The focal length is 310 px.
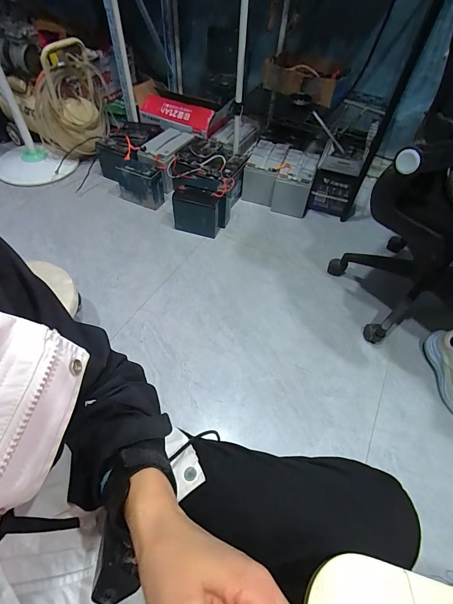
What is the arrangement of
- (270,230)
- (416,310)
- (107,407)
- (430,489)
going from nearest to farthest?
1. (107,407)
2. (430,489)
3. (416,310)
4. (270,230)

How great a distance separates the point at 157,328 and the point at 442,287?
0.967 metres

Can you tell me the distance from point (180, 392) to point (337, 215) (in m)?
1.052

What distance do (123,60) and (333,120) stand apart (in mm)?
1015

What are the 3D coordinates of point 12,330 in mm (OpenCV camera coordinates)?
(-128, 17, 185)

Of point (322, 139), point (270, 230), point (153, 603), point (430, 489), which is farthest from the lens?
point (322, 139)

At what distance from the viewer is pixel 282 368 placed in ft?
3.082

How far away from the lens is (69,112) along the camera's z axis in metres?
1.381

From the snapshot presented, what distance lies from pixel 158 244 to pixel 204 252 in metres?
0.215

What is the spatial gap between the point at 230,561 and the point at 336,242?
50.06 inches

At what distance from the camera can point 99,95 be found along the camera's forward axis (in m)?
1.548

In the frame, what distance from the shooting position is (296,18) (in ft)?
3.835

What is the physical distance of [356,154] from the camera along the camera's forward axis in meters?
1.249

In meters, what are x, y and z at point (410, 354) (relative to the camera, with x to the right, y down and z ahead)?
(0.590, 0.170, 0.994)

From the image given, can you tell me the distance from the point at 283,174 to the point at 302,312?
635 millimetres

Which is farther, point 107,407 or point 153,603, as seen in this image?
point 107,407

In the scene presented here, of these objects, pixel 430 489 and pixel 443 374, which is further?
pixel 443 374

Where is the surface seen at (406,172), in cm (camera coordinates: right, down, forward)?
(40.4, -29.1, 69.5)

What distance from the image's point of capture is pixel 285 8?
1.128 m

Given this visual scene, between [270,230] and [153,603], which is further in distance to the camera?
[270,230]

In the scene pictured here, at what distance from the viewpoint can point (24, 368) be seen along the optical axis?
0.182 m

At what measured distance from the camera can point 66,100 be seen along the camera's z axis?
138.8 centimetres

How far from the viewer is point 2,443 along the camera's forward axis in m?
0.170
